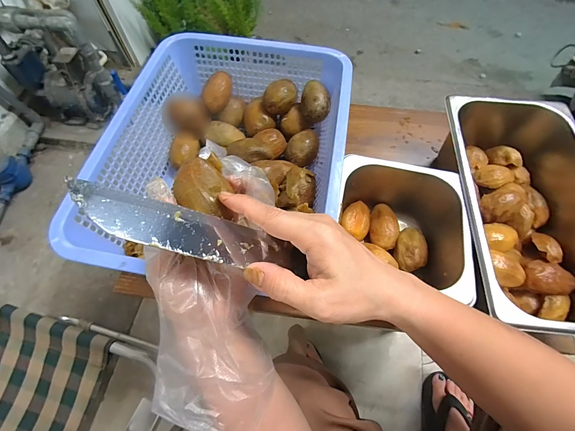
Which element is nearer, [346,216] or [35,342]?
[346,216]

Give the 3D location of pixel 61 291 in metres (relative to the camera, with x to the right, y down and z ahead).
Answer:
(-0.684, 0.232, 0.867)

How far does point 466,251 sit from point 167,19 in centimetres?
149.5

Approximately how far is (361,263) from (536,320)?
217 mm

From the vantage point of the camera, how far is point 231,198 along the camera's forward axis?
0.672ft

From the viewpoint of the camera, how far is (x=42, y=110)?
3.433 ft

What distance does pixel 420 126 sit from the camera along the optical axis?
1.745 ft

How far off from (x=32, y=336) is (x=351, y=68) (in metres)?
0.696

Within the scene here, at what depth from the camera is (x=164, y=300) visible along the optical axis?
0.205 metres

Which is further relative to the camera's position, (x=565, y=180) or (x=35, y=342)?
(x=35, y=342)

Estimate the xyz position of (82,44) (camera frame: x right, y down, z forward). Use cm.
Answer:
(-60.7, -50.6, 84.8)

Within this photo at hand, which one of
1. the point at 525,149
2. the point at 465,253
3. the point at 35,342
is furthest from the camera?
the point at 35,342

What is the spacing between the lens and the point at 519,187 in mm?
409

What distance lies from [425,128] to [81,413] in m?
0.770

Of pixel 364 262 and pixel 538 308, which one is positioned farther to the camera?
pixel 538 308

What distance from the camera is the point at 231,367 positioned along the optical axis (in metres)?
0.218

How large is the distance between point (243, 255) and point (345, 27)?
84.26 inches

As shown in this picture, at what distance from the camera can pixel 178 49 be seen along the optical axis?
45.7 centimetres

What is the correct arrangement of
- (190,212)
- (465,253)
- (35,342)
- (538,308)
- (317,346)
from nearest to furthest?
(190,212), (465,253), (538,308), (35,342), (317,346)

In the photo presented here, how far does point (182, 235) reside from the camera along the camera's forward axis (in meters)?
0.183

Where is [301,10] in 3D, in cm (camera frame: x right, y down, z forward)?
(10.5, -154.8, 216.9)

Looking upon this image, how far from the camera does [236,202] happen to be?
20.4 centimetres

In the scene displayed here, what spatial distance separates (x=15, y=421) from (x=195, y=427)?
517 millimetres
